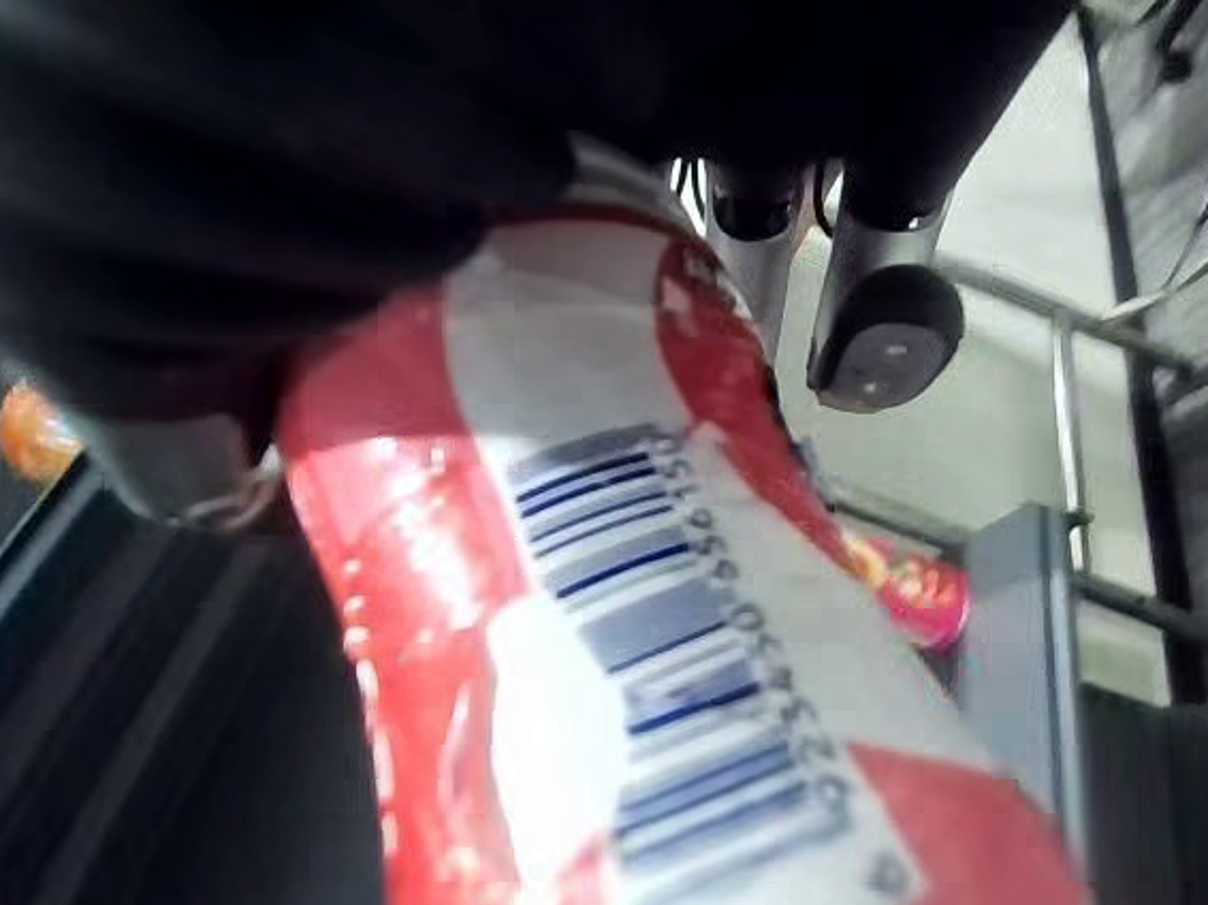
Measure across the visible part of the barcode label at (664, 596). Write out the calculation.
True size: about 3.7 cm
Opposite edges: (615, 431), (747, 871)
Size in the image = sqrt((747 - 615)^2 + (871 - 431)^2) = 459 px
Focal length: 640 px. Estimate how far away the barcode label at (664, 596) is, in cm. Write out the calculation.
Depth = focal length * true size / size in the image = 640 * 3.7 / 459 = 5.2 cm
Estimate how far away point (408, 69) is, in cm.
4.8
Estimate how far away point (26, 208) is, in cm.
4.5
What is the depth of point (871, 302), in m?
0.098
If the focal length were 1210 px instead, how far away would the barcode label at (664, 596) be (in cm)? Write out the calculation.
Depth = focal length * true size / size in the image = 1210 * 3.7 / 459 = 9.8 cm
